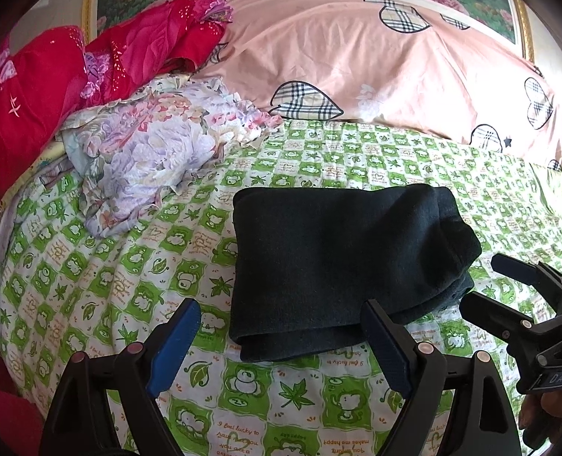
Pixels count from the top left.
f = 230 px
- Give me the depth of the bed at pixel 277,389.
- Around 13.9 cm.
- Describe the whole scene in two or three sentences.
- A folded black cloth item lies on a bed covered with a green and white patterned sheet. Behind it are a pale pink fabric with heart shapes, a floral fabric and a bright red fabric. Black gripper fingers reach in from the bottom, and part of a hand shows at the right edge.
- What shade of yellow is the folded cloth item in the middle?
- It's black, not yellow.
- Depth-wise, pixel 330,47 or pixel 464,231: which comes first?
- Pixel 464,231, it seems.
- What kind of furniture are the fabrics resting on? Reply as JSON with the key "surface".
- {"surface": "bed"}
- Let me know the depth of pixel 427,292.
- Approximately 15.4 cm.
